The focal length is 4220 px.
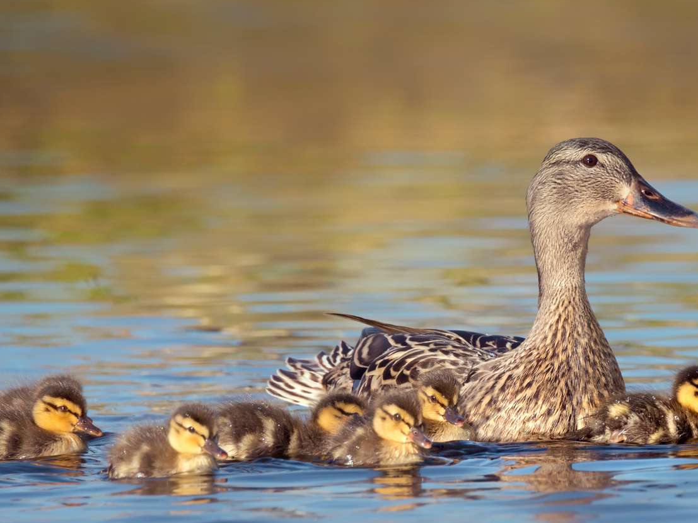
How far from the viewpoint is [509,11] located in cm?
7166

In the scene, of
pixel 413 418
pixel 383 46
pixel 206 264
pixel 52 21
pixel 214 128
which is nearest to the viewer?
pixel 413 418

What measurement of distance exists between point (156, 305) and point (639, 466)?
9.28 m

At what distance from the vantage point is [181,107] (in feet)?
175

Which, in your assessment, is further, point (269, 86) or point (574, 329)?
point (269, 86)

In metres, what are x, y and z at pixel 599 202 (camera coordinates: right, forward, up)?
(1.03, 17.38, 0.24)

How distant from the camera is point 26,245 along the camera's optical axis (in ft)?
98.1

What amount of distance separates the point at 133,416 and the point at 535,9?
54832 millimetres

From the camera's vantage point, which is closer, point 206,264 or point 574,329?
point 574,329

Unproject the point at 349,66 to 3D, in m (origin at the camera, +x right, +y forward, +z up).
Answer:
(0.00, 59.93, 2.77)

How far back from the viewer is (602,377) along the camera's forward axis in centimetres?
1706

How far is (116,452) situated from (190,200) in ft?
66.5

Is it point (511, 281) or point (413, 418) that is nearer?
point (413, 418)

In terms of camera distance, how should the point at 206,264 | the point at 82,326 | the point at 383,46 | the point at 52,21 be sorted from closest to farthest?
the point at 82,326
the point at 206,264
the point at 383,46
the point at 52,21

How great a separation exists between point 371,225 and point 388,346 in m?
12.8

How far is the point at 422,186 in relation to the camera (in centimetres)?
3623

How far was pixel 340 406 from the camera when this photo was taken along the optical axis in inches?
652

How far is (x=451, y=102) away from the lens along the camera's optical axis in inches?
2012

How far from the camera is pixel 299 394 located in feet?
62.8

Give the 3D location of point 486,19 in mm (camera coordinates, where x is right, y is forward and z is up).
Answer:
(2306, 70854, 4067)

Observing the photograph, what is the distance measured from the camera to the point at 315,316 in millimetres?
23580

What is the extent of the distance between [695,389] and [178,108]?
37.1 meters

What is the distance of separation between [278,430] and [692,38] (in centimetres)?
4834
